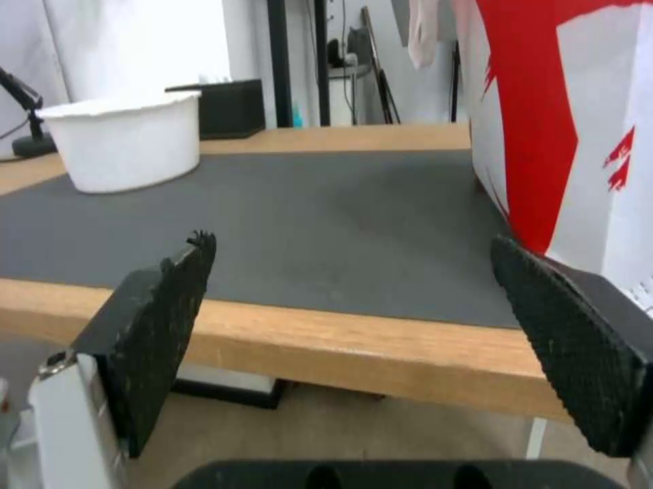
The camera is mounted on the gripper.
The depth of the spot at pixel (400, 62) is 2879mm.
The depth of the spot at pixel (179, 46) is 887mm.
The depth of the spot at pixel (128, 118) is 456mm.
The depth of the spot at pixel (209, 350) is 256mm.
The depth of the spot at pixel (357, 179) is 470mm.
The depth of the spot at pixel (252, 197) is 447mm.
